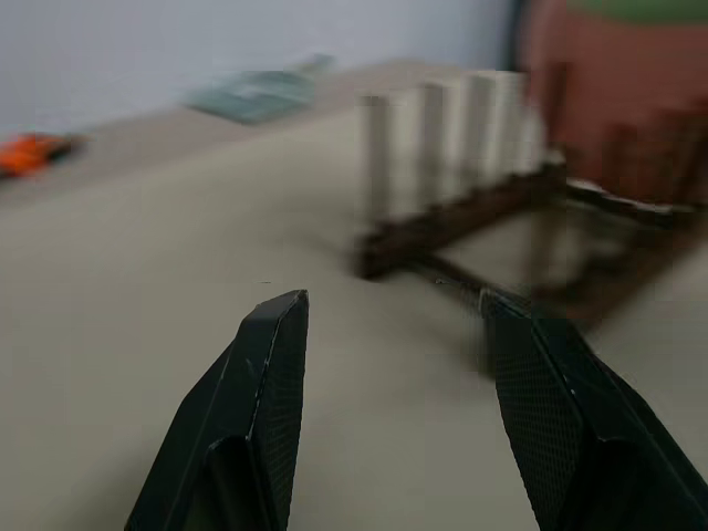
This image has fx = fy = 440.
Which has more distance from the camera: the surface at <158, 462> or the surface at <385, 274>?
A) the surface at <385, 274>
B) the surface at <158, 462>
A)
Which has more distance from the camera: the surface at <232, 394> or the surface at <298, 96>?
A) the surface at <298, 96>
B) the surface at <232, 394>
A)
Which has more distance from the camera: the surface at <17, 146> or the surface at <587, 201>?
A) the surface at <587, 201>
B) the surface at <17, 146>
B)
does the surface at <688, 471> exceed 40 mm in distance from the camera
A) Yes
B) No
A)
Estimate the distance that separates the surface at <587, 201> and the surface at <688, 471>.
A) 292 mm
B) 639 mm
A)
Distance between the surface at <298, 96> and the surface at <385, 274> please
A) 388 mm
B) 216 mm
A)
